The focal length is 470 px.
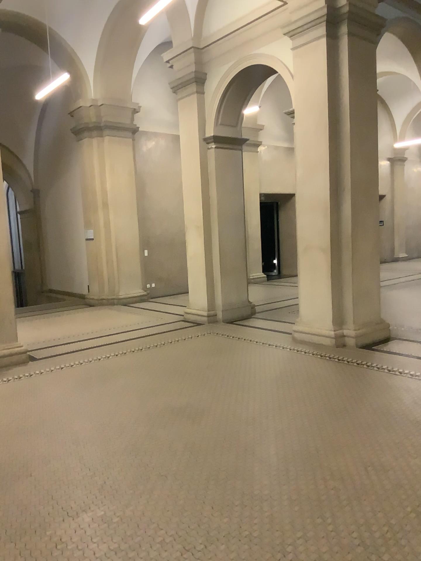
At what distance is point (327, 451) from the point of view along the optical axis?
321 cm

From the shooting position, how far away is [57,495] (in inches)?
113

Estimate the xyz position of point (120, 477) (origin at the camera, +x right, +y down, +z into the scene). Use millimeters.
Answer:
(-579, 1325, 3033)

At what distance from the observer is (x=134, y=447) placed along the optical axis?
3.45 metres

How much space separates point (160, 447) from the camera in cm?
343

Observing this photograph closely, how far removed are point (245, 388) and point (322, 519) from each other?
6.91 feet

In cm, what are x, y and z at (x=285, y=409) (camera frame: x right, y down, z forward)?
(65, 116, 399)

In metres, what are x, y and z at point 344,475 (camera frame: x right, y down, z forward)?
(0.84, 1.25, 2.90)

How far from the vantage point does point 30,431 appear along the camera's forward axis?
3.82 metres

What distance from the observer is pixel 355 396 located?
13.8 ft

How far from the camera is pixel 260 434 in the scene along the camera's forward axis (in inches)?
140

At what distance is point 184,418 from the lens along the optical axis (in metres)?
3.92

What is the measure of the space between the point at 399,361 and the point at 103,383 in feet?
10.4

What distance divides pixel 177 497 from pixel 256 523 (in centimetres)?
52

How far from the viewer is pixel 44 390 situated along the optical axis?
479 centimetres
